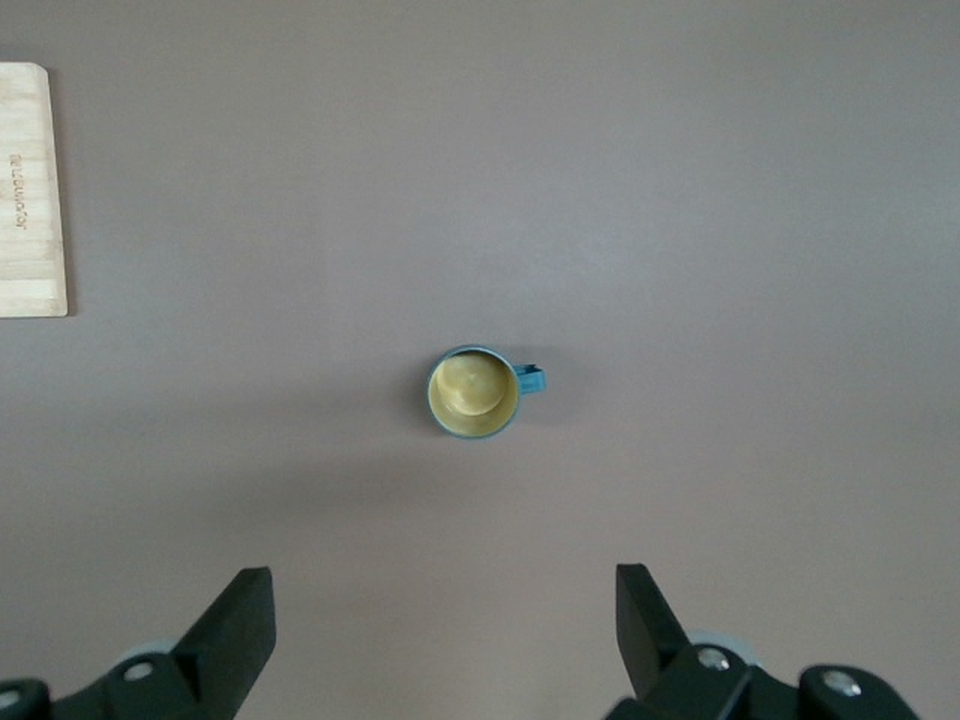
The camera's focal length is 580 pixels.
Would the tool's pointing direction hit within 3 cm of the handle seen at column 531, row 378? No
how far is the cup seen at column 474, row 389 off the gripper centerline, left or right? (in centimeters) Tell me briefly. 0.6 cm right, approximately.
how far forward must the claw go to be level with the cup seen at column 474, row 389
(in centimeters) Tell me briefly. 43.5 cm ahead.
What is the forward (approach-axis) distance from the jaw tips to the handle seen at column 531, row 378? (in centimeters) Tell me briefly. The handle seen at column 531, row 378: 39.1 cm.
